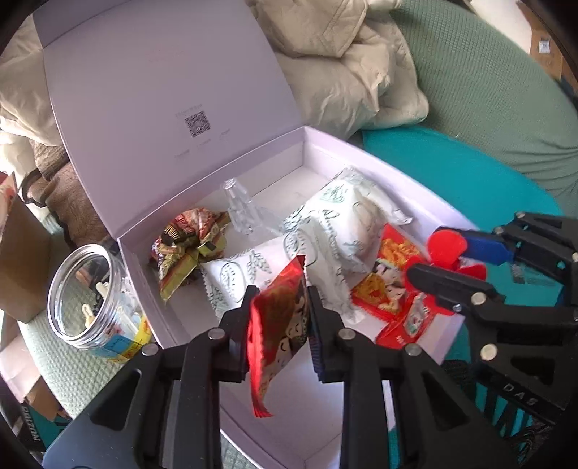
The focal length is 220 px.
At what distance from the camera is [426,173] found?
0.968ft

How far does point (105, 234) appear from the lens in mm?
199

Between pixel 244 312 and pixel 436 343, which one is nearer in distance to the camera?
pixel 244 312

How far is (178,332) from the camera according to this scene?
147 millimetres

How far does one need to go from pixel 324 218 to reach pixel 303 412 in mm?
146

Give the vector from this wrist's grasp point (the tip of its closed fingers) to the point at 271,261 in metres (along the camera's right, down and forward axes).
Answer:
(-0.008, -0.019, 0.005)

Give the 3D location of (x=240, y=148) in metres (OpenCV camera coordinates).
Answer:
(-0.048, -0.093, 0.221)

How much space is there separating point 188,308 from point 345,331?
0.144 m

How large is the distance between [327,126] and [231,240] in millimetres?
199

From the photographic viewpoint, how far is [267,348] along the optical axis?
78 mm

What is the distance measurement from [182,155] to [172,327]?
5.95 inches

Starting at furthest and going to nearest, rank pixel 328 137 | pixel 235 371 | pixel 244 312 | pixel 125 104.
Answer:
1. pixel 328 137
2. pixel 125 104
3. pixel 244 312
4. pixel 235 371

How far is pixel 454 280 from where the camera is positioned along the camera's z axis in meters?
0.092

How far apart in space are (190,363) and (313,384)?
0.372ft

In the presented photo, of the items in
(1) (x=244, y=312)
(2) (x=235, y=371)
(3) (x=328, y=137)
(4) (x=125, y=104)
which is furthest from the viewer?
(3) (x=328, y=137)

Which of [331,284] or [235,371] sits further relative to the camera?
[331,284]

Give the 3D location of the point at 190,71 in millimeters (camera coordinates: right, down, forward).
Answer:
(-95, -164, 164)

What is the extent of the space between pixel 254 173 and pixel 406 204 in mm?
151

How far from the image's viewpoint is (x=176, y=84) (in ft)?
0.530

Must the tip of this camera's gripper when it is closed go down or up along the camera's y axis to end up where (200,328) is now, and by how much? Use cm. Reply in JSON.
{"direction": "down", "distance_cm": 4.3}

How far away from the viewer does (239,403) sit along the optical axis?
0.127 meters

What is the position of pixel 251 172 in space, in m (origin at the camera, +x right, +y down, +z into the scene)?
(-0.034, -0.064, 0.218)

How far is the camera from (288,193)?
0.233m

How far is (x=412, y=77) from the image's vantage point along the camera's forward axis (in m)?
0.309

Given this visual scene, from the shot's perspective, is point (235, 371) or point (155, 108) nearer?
point (235, 371)

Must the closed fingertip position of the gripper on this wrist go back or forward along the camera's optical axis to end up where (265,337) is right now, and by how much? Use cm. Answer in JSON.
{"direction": "back", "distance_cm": 5.1}

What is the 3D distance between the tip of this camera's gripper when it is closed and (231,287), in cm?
3.5
